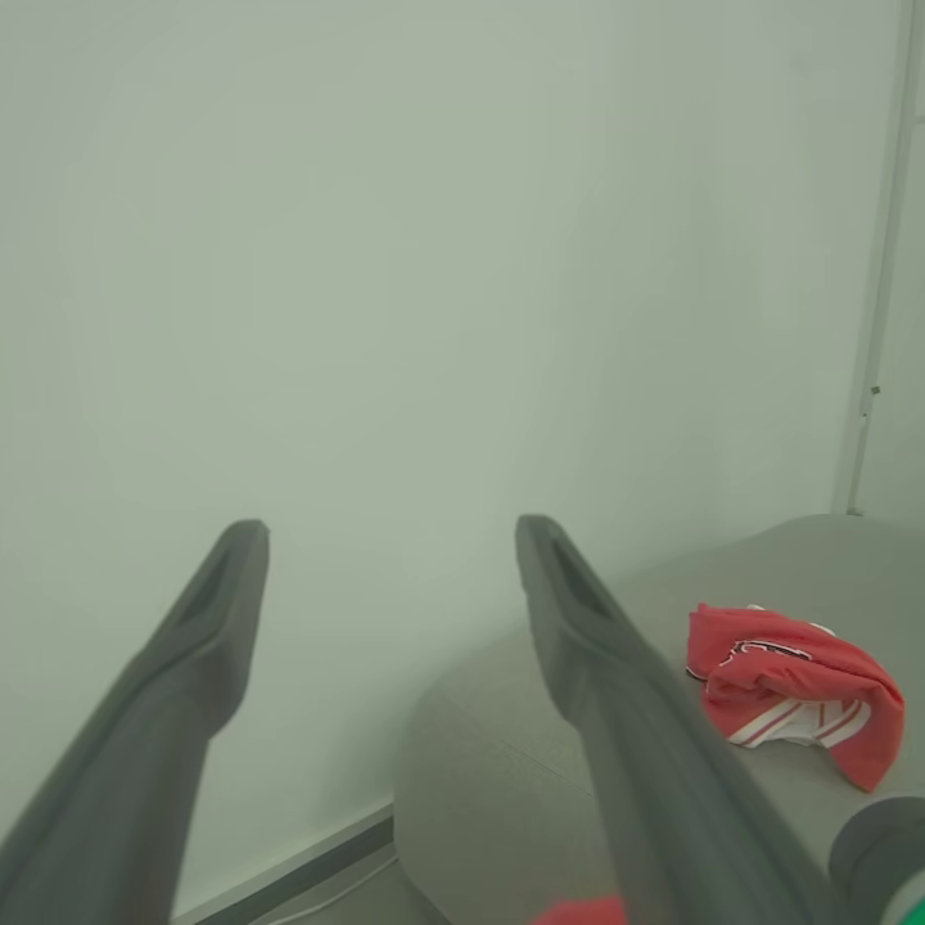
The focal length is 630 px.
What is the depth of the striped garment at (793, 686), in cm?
53.6
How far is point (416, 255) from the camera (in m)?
0.718
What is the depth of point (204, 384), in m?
0.610
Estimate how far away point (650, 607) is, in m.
0.809
